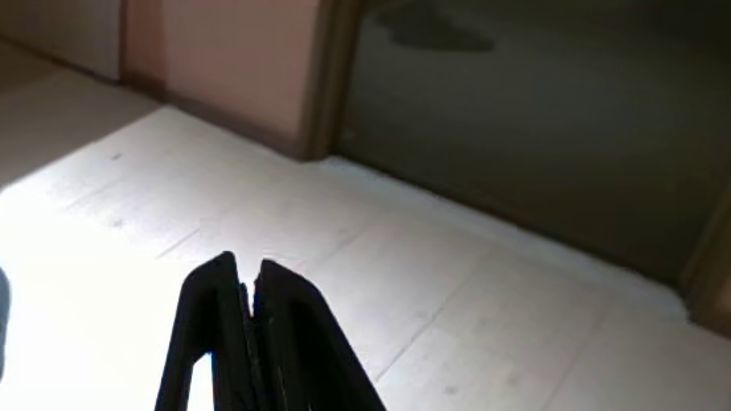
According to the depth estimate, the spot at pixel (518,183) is 1.53 m from the camera.
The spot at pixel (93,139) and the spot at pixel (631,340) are 0.97 m apart.
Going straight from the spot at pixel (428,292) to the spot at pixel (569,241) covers 0.31 m.
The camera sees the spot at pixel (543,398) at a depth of 1.18 m.
